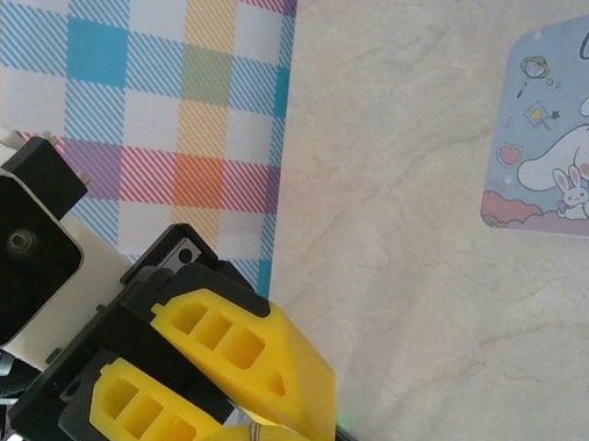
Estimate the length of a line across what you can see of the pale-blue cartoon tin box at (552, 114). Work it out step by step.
Actual span ≈ 12.9 cm
Edges: (552, 27), (552, 232)
Apparent span = 232 - 27 = 205 px
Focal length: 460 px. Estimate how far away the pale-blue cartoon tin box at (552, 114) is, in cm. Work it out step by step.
Depth = focal length * actual span / apparent span = 460 * 12.9 / 205 = 28.9 cm
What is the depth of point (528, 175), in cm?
29.7
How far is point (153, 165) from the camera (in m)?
0.751
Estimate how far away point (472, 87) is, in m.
0.424
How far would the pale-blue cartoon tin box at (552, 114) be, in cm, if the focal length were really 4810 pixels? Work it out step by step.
Depth = focal length * actual span / apparent span = 4810 * 12.9 / 205 = 302.7 cm
